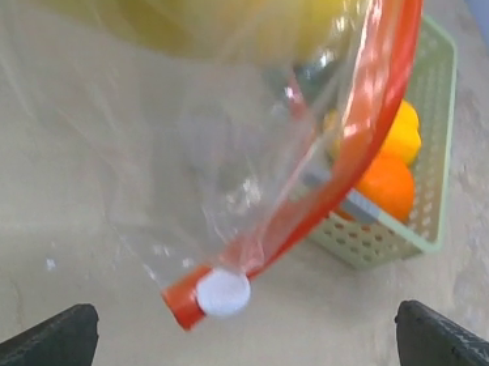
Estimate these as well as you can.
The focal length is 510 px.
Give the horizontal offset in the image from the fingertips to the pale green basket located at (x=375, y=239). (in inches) 3.5 inches to the right
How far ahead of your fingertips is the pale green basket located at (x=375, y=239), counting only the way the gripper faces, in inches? 7.1 inches
